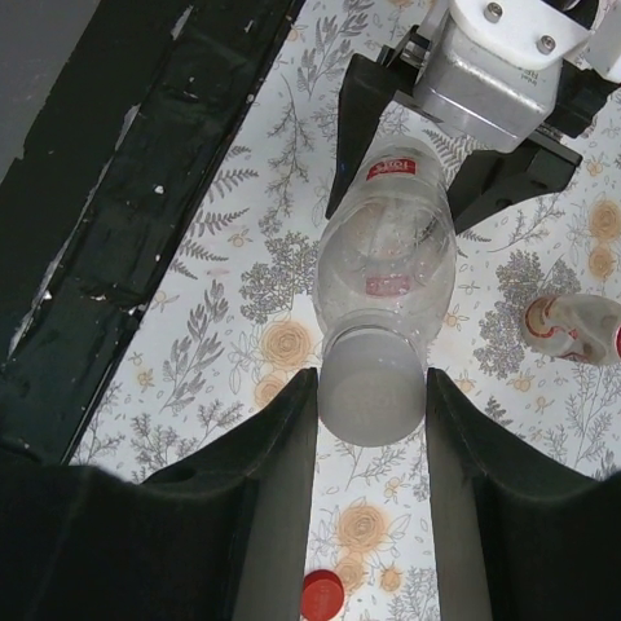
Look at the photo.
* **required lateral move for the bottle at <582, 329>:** right
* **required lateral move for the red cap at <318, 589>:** left
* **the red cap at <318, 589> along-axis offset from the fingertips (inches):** 0.6
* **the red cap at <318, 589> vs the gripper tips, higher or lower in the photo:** lower
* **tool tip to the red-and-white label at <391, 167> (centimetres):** 13.1
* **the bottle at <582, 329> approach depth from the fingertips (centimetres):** 16.0
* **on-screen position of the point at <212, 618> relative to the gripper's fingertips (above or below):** below
